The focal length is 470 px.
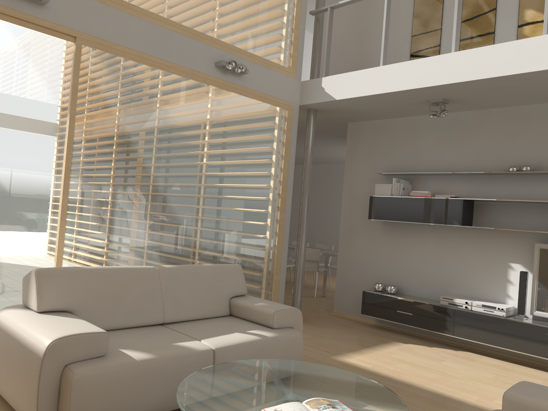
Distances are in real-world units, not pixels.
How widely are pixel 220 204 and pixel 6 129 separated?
2148 millimetres

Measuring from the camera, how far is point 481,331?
4.95 meters

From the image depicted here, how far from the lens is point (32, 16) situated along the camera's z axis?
12.1 feet

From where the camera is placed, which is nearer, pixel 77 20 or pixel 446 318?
pixel 77 20

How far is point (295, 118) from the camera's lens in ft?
19.2

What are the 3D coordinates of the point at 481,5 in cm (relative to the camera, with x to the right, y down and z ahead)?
(240, -231, 549)

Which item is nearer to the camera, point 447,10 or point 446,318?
point 446,318

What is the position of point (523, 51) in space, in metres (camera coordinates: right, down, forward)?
(2.15, -1.33, 4.10)

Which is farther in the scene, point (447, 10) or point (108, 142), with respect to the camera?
point (447, 10)

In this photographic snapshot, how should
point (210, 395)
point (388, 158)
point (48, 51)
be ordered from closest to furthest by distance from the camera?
point (210, 395) → point (48, 51) → point (388, 158)

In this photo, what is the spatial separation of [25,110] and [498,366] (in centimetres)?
485

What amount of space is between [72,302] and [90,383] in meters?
0.74

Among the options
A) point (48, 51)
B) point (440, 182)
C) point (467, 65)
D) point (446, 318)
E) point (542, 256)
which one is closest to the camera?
point (48, 51)

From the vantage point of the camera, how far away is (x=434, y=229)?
225 inches

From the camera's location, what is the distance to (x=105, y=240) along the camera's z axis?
417 cm

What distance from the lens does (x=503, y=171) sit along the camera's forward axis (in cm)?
519

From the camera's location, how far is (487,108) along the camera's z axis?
533 centimetres

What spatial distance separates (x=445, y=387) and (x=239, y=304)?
1.84 meters

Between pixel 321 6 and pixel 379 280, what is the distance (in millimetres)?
3604

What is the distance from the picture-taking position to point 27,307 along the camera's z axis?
3.10m

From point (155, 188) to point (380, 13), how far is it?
406 centimetres

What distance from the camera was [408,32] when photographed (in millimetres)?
6149

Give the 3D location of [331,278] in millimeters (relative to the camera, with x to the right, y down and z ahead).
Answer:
(1317, 1660, 10865)
